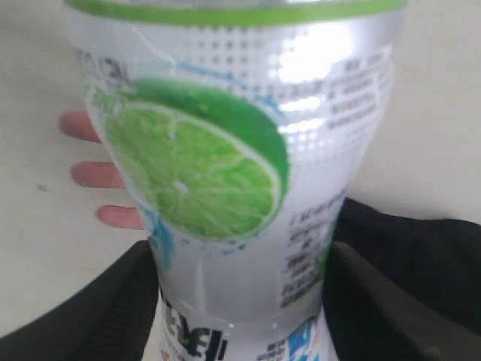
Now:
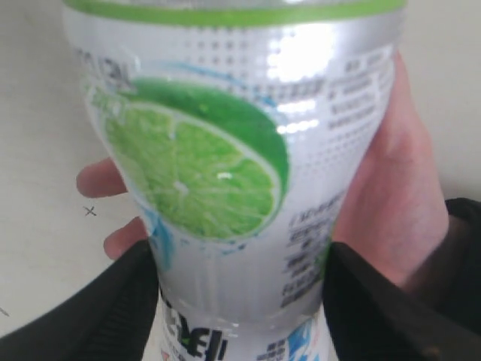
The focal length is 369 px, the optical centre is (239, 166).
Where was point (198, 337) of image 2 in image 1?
moved
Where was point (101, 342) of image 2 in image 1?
on the gripper
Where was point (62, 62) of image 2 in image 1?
[32, 62]
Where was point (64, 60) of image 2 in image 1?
[34, 61]
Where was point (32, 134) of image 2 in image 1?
out of view
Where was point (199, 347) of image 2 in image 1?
moved
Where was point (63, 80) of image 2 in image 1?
[31, 76]
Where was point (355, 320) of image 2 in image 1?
on the gripper
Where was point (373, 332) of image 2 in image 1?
on the gripper
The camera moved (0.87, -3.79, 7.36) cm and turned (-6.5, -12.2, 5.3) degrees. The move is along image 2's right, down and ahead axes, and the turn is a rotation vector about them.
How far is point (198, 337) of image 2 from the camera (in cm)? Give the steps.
In image 1: it moved, so can't triangulate
Depth ~ 10.5 cm
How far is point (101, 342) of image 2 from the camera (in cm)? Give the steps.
In image 1: it moves with the camera, so can't triangulate
Depth ~ 7.4 cm
